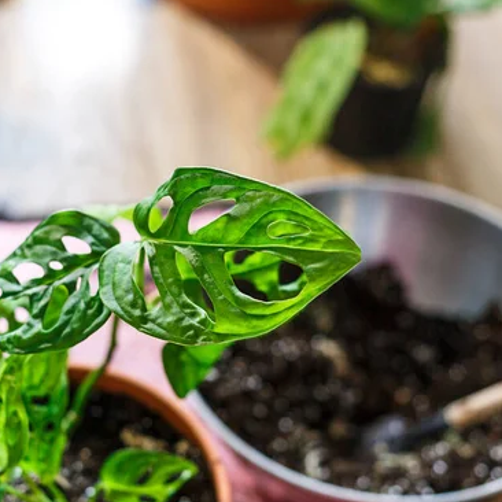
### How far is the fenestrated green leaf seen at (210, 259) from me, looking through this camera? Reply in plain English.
Maybe 539mm.

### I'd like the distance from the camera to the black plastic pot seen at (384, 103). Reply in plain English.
Maybe 908mm.

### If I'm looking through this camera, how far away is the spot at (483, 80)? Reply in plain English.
It's 1004mm away.

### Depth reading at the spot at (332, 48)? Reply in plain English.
The camera is 858mm from the spot at (332, 48).

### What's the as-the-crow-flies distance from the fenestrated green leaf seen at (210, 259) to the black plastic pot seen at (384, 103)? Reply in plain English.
About 413mm.

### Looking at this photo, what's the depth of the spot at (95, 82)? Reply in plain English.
Around 975mm.

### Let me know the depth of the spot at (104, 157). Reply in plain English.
It's roughly 917mm from the lens.

